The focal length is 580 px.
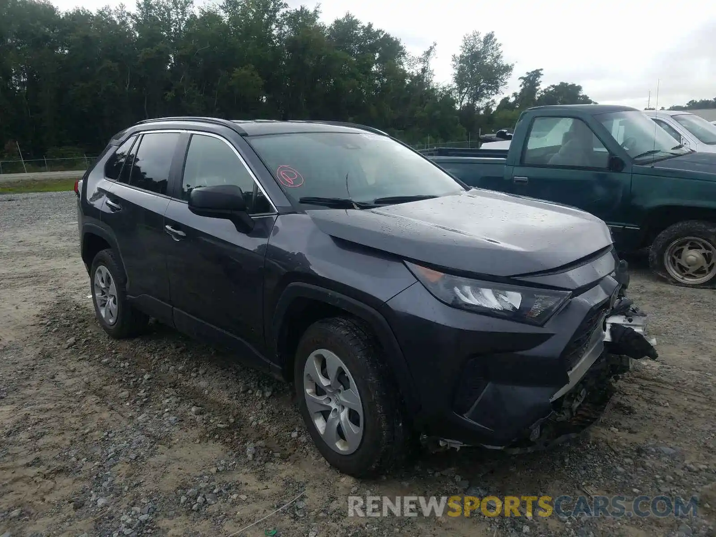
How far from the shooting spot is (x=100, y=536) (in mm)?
2625

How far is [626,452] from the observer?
3111mm

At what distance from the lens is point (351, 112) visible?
65.4 metres

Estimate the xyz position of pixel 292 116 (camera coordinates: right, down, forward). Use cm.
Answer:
(-685, -1588, 6103)

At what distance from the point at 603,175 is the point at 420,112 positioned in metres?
67.1

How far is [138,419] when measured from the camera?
12.1ft

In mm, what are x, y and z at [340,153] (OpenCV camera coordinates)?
(-112, -747, 3799)

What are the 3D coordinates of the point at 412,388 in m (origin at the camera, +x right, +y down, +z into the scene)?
(0.24, 0.53, 2.60)

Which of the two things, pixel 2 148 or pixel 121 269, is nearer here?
pixel 121 269

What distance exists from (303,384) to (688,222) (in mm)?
4746

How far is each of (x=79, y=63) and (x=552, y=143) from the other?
185 feet

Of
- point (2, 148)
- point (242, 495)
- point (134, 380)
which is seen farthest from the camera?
point (2, 148)

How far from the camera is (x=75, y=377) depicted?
4.34 metres

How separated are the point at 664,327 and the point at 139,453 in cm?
416

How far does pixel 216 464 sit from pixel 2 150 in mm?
55052

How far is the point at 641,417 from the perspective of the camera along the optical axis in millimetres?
3453

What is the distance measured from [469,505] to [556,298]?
3.52 ft

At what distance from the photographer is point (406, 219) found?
2.98 m

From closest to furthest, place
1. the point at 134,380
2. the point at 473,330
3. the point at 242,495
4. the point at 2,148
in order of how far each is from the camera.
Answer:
the point at 473,330, the point at 242,495, the point at 134,380, the point at 2,148

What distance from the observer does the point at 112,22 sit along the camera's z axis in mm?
53656

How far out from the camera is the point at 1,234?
10500 mm

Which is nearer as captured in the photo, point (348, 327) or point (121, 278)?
point (348, 327)

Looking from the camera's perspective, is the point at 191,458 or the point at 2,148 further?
the point at 2,148
